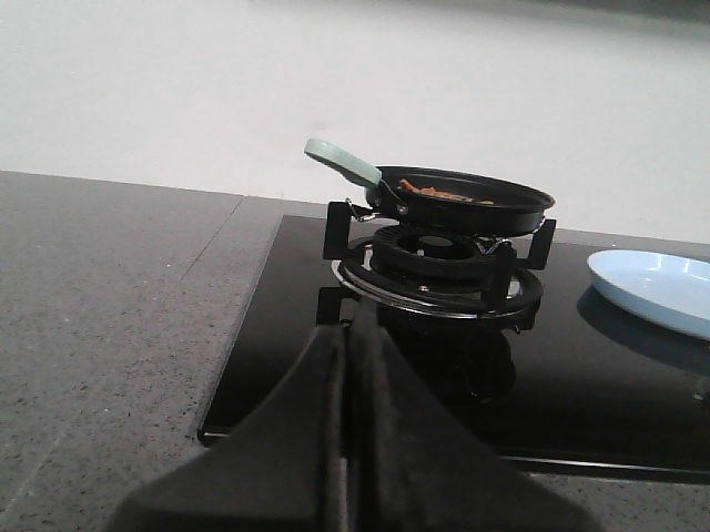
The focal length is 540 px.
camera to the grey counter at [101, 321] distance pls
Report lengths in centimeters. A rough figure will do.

That's 36 centimetres.

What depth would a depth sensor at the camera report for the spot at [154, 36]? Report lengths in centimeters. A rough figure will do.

The camera is 67 centimetres from the spot at [154, 36].

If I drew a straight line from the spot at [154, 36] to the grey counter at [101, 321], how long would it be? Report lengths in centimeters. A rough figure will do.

I'd say 44 centimetres.

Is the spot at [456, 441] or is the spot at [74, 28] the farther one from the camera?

It would be the spot at [74, 28].

